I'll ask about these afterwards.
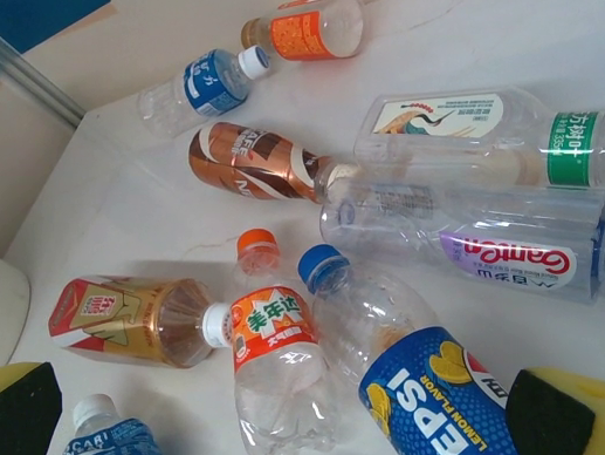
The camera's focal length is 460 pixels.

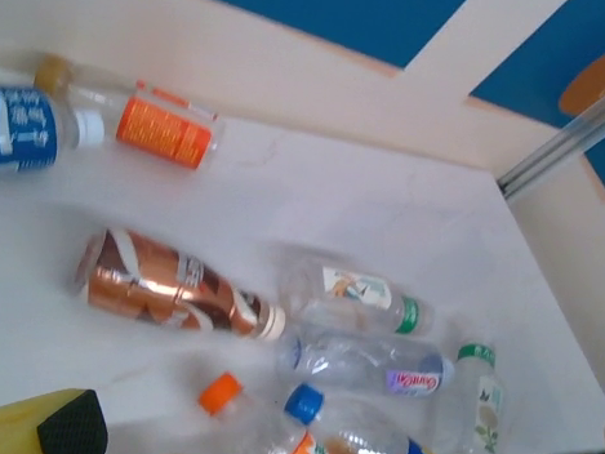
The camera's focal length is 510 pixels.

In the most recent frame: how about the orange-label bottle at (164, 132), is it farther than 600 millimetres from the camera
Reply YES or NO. NO
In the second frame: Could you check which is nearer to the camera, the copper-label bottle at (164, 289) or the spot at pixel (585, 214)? the copper-label bottle at (164, 289)
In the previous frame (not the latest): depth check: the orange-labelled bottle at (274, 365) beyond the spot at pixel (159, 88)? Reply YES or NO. NO
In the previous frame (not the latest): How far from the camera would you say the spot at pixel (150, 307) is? Its depth is about 319 millimetres.
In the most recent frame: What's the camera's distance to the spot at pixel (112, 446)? I'd say 347 millimetres.
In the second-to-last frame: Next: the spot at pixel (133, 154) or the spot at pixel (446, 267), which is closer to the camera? The closer one is the spot at pixel (446, 267).
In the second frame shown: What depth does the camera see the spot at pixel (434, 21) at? The depth is 542 millimetres.
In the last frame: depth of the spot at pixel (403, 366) Looks like 450 millimetres.
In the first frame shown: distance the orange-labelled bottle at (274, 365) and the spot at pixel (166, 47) Roughly 527 millimetres.
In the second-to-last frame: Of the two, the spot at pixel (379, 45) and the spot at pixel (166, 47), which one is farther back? That's the spot at pixel (166, 47).
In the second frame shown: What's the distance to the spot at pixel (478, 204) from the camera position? 782 millimetres, roughly.
